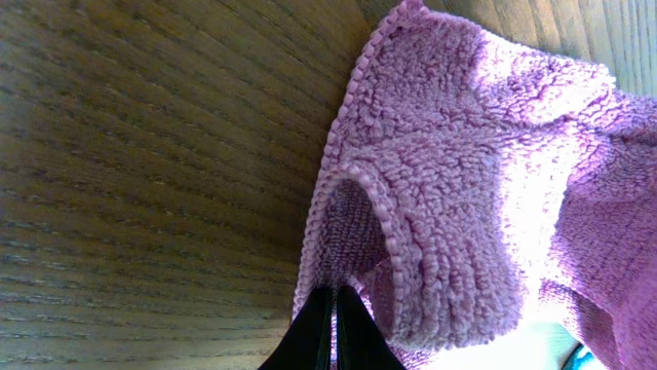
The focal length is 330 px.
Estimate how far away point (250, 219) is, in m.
0.07
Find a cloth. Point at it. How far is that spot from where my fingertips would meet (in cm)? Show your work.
Where the fingertips would meet: pixel (327, 303), depth: about 9.5 cm
Cloth: pixel (463, 154), depth: about 9.5 cm
Ahead = object depth - fingertip depth = 9.5 - 9.5 = 0.0 cm
Right of the fingertips: about 3.9 cm
Down from the fingertips: about -4.3 cm
Distance = sqrt(ahead^2 + right^2 + down^2) = sqrt(0.0^2 + 3.9^2 + (-4.3)^2) = 5.8 cm
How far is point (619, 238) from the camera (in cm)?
12.0
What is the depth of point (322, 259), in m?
0.08
